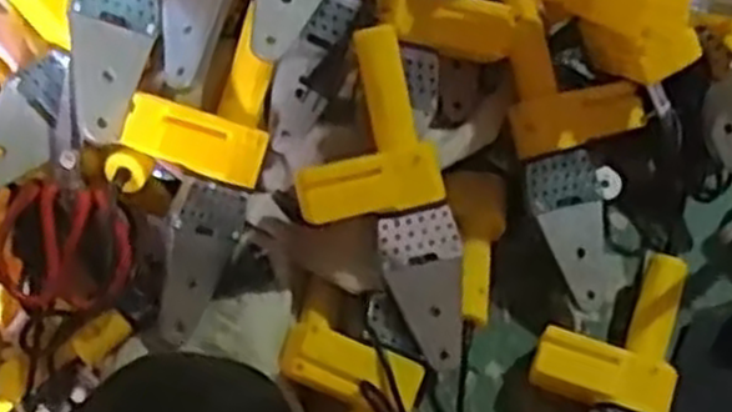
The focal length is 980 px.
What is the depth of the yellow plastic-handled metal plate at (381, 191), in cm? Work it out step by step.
Opposite edges: (354, 34), (460, 358)
Physical size ≈ 27.6 cm
Size in pixels = √((460 - 354)² + (358 - 34)²) = 341 px
Depth = focal length × physical size / size in pixels = 980 × 27.6 / 341 = 79.3 cm
